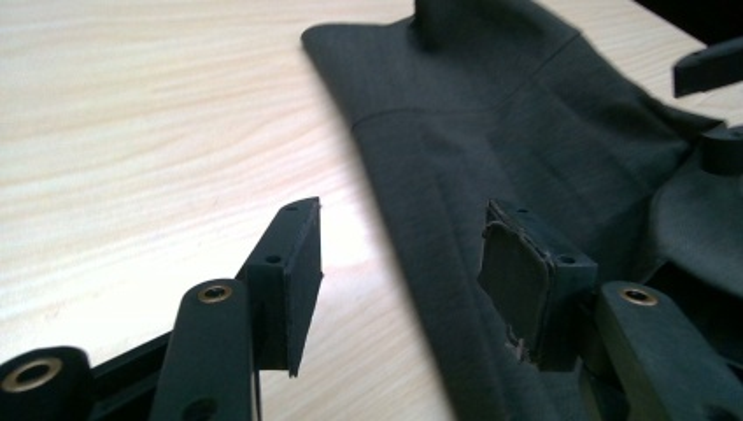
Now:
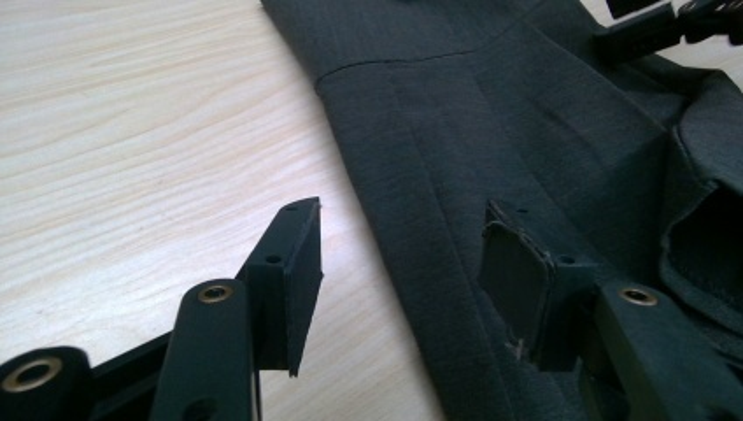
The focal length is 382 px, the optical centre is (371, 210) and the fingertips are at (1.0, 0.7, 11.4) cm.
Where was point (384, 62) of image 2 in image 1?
[412, 111]
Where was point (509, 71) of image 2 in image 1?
[518, 127]
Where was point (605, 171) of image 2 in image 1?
[597, 228]
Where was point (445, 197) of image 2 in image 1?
[463, 237]
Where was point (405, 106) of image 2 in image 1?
[430, 152]
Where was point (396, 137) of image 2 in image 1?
[422, 181]
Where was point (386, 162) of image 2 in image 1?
[412, 203]
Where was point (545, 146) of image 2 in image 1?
[548, 200]
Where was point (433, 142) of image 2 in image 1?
[453, 188]
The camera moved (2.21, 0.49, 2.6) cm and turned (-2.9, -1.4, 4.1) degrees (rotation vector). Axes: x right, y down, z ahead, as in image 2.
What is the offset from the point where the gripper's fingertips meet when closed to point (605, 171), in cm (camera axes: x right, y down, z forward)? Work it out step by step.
Same point in image 1: (597, 228)
Lens distortion: small, but there's too little parallax to triangulate reliably
Depth by eye: about 20.5 cm
Right of the camera: about 12.7 cm
Down from the camera: about -2.2 cm
From the fingertips = (right, down, depth) - fingertips = (12.7, -2.2, 20.5) - (1.0, 0.7, 11.4) = (11.7, -2.9, 9.1) cm
Would closing now pinch that exact spot? no
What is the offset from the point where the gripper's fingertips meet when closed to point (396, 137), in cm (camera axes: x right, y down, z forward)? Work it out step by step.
Same point in image 1: (422, 181)
Lens distortion: small
Without the rotation = (422, 181) rotated by (2.9, 1.4, -4.1) degrees = (429, 157)
Parallax in x = 429 - 396 = 33 px
Pixels from centre = 429 - 371 = 58 px
Depth = (focal length * move right - pixels from centre * move ahead) / parallax = (382 * 2.21 - 58 * 2.6) / 33 = (844.22 - 150.8) / 33 = 693.42 / 33 = 21.0 cm
Right of the camera = (x - centre x) * depth / focal length = (396 - 371) * 21.0 / 382 = 1.4 cm
Down from the camera = (y - centre y) * depth / focal length = (137 - 210) * 21.0 / 382 = -4.0 cm
From the fingertips = (right, down, depth) - fingertips = (1.4, -4.0, 21.0) - (1.0, 0.7, 11.4) = (0.4, -4.7, 9.6) cm
Would closing now pinch that exact spot? no
